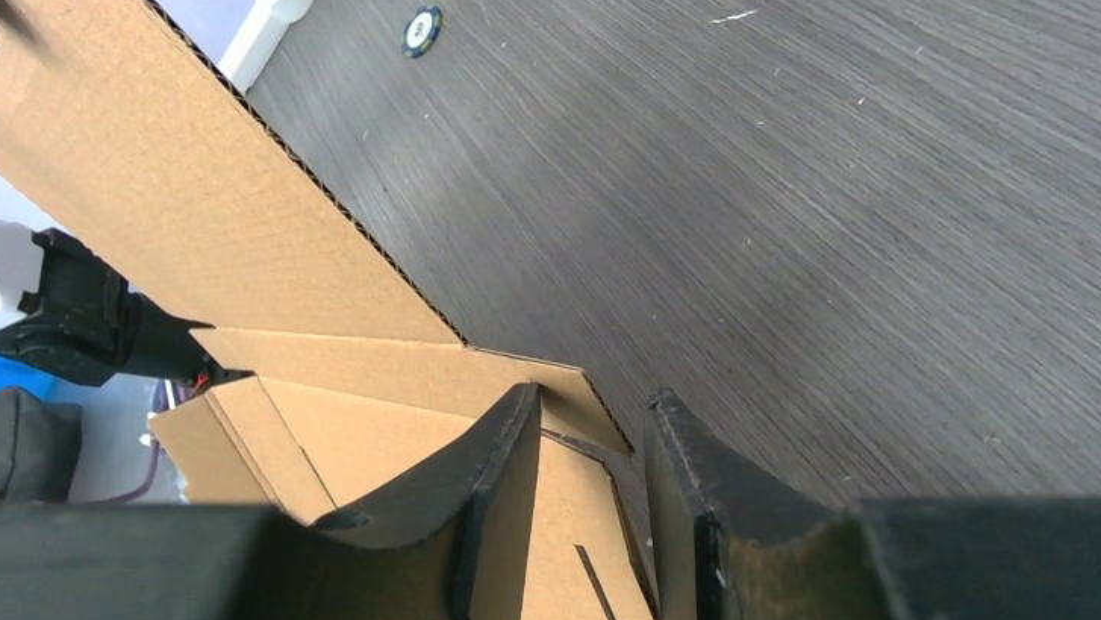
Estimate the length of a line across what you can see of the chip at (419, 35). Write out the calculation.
Physical size ≈ 3.9 cm
Edge pixels: (409, 56), (434, 6)
Size in pixels = sqrt((434 - 409)^2 + (56 - 6)^2) = 56 px
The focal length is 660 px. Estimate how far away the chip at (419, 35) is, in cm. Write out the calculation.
Distance from the camera = focal length * physical size / size in pixels = 660 * 3.9 / 56 = 46.0 cm
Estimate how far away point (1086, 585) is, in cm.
3.1
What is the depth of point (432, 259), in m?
0.400
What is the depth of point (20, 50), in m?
0.149
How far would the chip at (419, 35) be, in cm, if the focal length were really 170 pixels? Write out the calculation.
Distance from the camera = focal length * physical size / size in pixels = 170 * 3.9 / 56 = 11.8 cm
